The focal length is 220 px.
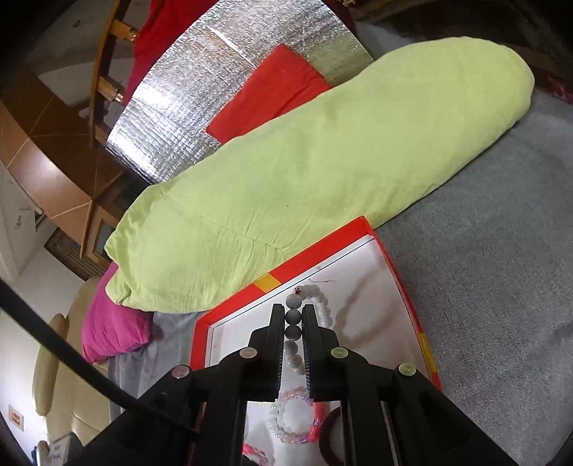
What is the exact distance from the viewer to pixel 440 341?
11.3 cm

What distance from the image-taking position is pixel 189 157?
0.75 metres

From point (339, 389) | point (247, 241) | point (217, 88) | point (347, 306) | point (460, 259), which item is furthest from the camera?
point (217, 88)

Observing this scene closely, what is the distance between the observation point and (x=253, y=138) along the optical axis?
0.26 meters

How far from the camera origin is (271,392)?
0.07 meters

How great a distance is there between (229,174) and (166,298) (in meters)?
0.23

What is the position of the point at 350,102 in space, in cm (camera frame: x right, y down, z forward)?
(6.2, -15.5, 18.3)

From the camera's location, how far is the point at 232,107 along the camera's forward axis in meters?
0.59

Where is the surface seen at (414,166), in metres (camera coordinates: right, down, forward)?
(0.109, -0.076, 0.159)

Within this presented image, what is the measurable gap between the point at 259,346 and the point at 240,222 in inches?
6.97

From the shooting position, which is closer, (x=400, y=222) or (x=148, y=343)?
(x=400, y=222)

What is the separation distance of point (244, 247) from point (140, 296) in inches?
9.48

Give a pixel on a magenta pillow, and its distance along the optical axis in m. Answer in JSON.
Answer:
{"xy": [114, 333], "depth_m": 0.435}

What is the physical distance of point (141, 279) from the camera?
315 millimetres

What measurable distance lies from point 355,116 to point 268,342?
0.20 m

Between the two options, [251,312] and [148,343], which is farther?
[148,343]

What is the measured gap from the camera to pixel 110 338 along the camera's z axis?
0.44 metres

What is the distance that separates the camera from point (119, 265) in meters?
0.35

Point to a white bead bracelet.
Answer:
(294, 317)
